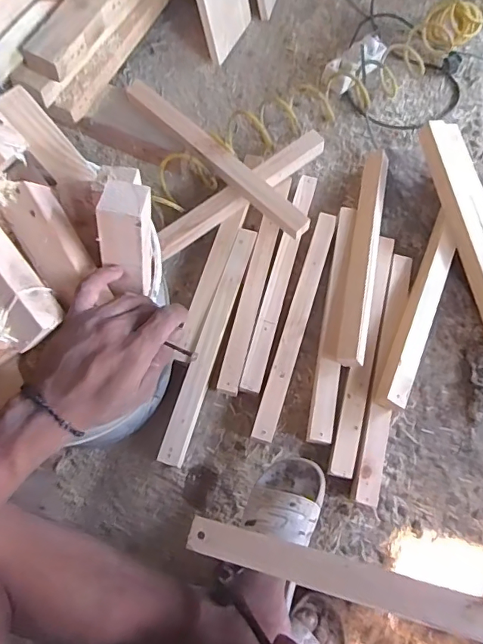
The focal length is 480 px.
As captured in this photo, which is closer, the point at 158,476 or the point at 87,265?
the point at 87,265

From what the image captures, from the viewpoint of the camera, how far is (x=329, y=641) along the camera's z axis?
678 millimetres

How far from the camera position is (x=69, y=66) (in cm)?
84.4

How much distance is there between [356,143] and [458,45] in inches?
13.93

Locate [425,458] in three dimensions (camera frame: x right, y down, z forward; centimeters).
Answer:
(30.2, 22.4, 78.7)

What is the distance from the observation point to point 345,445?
76.4 cm

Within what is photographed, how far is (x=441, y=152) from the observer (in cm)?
87.0

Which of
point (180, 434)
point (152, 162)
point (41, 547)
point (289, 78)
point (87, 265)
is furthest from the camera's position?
point (289, 78)

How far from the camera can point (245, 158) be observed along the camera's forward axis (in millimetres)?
952

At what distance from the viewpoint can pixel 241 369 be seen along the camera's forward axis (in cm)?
80.0

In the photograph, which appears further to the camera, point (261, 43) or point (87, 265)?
point (261, 43)

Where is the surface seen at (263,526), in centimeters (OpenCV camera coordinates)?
(3.0, 27.5, 64.6)

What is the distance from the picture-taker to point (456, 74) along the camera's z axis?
3.484ft

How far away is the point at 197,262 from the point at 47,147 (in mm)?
453

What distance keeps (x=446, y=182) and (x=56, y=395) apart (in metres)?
0.770

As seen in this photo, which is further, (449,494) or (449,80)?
(449,80)

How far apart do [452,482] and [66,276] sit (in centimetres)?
67.7

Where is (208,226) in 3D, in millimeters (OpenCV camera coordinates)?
(-61, -177, 884)

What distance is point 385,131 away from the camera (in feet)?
3.303

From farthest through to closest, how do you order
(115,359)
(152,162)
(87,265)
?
1. (152,162)
2. (87,265)
3. (115,359)

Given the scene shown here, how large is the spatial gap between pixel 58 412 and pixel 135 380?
0.064m

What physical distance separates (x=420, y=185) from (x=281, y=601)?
30.96 inches

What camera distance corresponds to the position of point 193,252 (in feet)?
2.987
